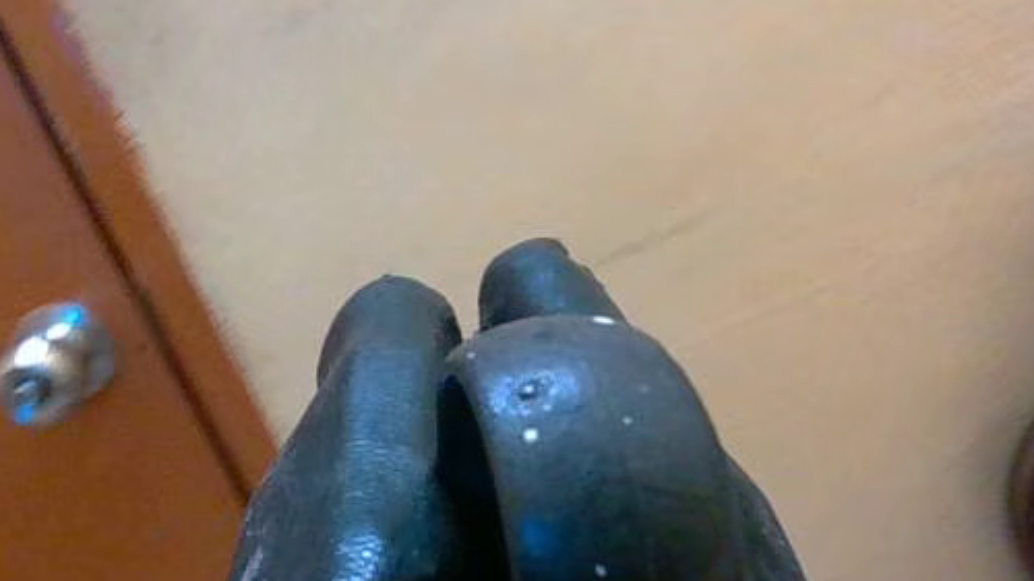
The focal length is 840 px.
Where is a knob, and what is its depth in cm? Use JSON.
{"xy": [61, 360], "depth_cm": 45.3}
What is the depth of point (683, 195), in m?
0.472
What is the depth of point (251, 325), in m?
0.482
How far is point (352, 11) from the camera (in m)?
0.427
